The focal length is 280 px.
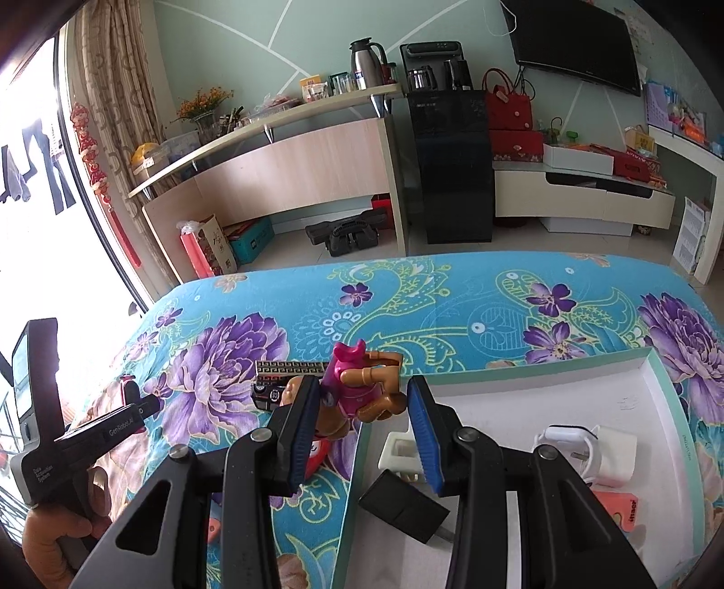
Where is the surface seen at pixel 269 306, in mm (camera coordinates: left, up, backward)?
(131, 8, -386)

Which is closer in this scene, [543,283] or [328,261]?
[543,283]

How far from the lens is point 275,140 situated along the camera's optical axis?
126.9 centimetres

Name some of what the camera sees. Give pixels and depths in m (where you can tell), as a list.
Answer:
- black adapter (403, 505): 0.134 m
- patterned box (291, 368): 0.249 m
- white tray (656, 389)
- pink dress (358, 389): 0.120 m

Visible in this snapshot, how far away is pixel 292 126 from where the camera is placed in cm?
129.1

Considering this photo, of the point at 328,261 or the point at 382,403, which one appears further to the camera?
the point at 328,261

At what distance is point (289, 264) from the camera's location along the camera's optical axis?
1392 mm

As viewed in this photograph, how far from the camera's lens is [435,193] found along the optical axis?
1.102 meters

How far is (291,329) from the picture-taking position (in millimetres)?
336

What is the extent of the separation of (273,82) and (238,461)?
175.3 cm

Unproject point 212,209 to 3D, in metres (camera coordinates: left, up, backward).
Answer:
(0.937, 0.648, -1.489)

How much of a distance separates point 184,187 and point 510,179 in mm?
1731

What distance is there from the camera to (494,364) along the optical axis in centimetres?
24.0

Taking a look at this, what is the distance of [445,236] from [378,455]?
3.888 ft

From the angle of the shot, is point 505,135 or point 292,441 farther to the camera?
point 505,135

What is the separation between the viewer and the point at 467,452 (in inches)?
2.75

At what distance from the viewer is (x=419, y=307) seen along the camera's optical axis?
0.314 metres

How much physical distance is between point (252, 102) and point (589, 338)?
179.8 cm
